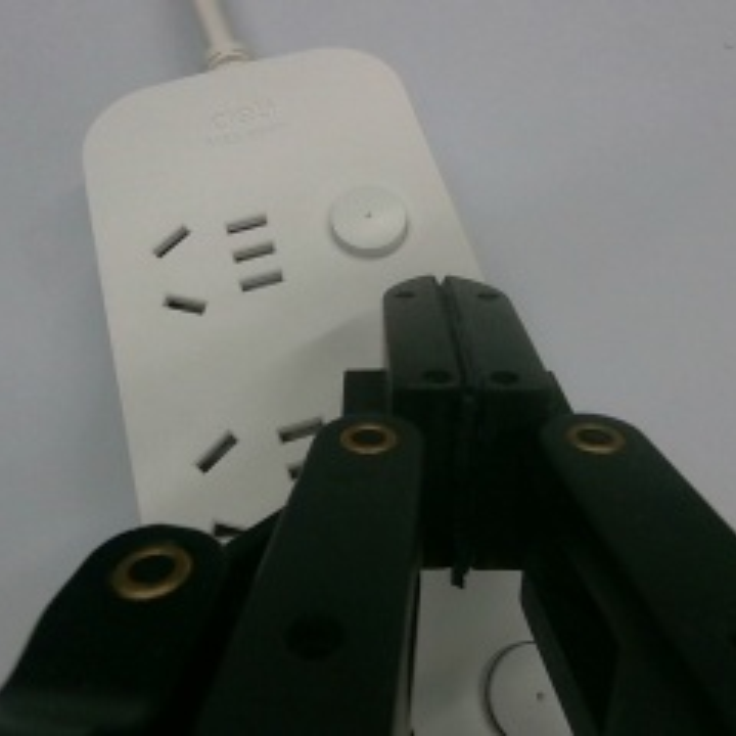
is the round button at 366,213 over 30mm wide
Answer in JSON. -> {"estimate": false}
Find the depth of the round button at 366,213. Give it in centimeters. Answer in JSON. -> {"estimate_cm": 12.3}
